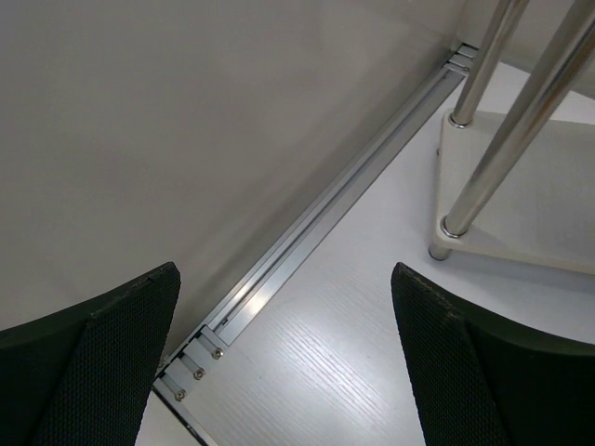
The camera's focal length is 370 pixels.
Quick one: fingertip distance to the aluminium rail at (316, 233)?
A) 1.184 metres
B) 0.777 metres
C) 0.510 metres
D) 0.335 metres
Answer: D
